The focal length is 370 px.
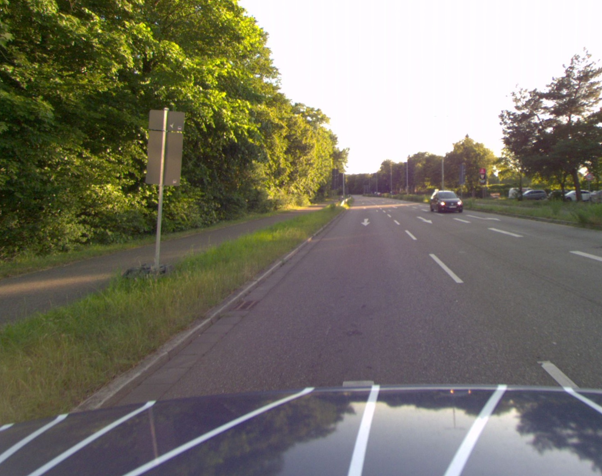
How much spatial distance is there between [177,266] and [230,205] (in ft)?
39.7

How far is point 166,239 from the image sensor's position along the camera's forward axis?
47.8ft

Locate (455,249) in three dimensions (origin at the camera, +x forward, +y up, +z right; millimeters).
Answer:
(9934, -353, 4376)

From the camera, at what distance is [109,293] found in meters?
6.35

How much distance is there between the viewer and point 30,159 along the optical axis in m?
9.55

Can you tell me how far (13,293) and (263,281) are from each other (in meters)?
3.98

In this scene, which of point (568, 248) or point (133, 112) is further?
point (133, 112)

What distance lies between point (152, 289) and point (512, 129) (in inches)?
1506

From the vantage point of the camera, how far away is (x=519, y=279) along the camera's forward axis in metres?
6.31

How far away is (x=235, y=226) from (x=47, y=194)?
31.3 feet

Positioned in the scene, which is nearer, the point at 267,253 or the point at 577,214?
the point at 267,253

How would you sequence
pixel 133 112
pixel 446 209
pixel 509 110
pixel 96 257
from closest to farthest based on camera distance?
pixel 96 257 → pixel 133 112 → pixel 446 209 → pixel 509 110

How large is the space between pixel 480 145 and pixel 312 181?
45424 millimetres

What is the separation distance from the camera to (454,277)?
6.87 meters

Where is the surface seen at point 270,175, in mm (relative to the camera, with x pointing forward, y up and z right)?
(28934, 4780, -1951)

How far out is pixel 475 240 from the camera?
37.8 feet

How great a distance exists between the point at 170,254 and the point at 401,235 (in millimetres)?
7794

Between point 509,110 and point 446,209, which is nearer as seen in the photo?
point 446,209

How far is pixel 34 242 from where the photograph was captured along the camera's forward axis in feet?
38.6

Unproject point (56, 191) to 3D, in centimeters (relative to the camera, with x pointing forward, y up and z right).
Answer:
(1040, 120, -570)

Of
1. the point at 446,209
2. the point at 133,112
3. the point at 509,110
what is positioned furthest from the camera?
the point at 509,110

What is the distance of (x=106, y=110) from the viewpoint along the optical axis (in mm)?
11364

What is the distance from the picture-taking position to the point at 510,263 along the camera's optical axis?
7694 millimetres
